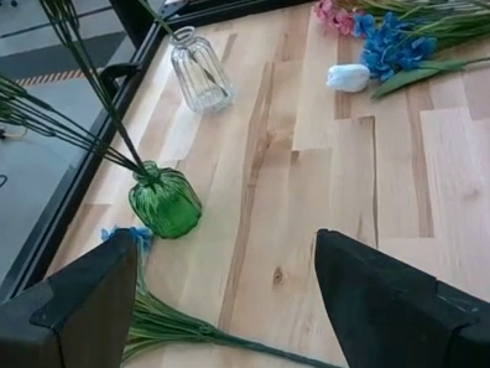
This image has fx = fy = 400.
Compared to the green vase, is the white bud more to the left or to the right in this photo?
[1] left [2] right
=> 2
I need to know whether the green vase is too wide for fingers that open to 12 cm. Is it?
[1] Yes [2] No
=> 2
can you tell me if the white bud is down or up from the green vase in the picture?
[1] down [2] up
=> 2
